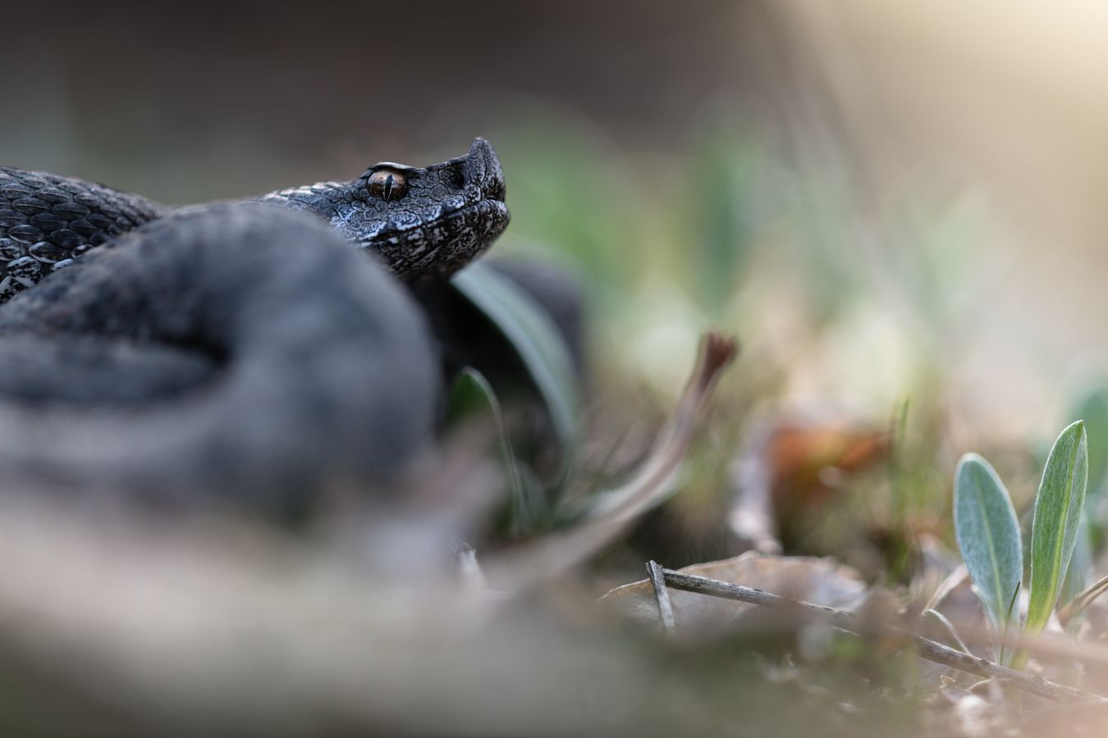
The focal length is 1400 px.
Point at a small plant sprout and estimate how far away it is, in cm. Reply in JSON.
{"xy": [1005, 538], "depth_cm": 16.5}
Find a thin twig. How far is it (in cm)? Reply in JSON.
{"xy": [624, 496], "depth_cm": 18.8}
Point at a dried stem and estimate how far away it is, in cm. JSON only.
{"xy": [852, 626], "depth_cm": 14.2}
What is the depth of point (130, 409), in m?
0.14
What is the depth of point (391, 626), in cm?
12.0
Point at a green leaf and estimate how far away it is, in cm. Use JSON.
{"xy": [1056, 522], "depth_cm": 16.2}
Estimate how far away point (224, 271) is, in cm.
14.0
